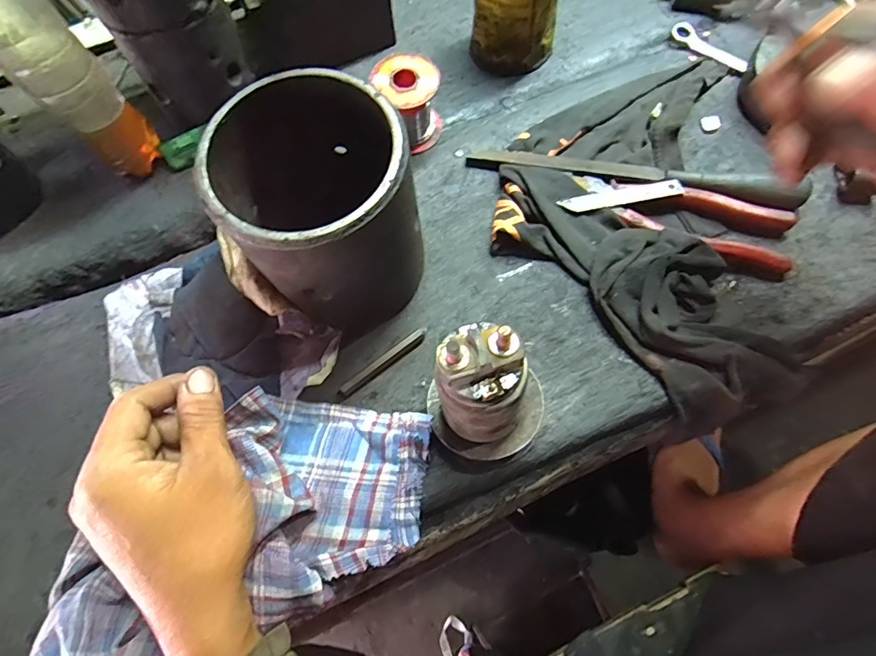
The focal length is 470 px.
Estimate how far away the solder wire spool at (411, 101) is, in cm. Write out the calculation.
Opposite edges: (386, 57), (436, 143)
True size ~ 8.0 cm
Size in pixels = sqrt((436 - 386)**2 + (143 - 57)**2) = 99 px
Distance from the camera = focal length * true size / size in pixels = 470 * 8.0 / 99 = 38.0 cm
